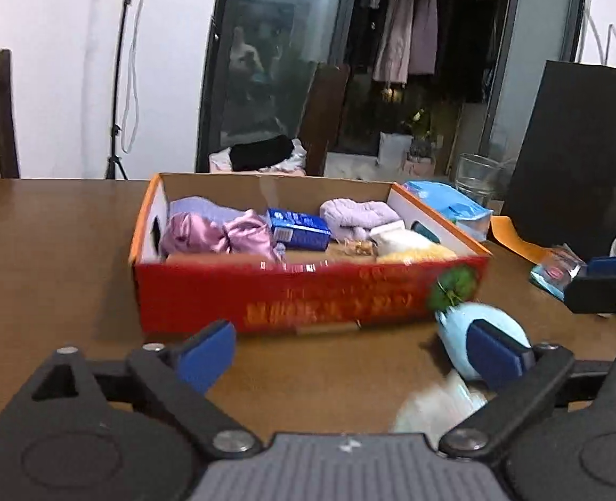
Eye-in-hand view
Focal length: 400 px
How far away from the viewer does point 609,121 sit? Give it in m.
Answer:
Roughly 0.435m.
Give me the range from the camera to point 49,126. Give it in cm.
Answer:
That's 125.8cm.
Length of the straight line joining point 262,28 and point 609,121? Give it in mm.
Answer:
Looks like 1747mm.
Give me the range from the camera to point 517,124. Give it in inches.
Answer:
88.6in from the camera.
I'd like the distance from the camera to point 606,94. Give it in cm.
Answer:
The camera is 43.6cm from point 606,94.
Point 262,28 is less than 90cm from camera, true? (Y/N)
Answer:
N
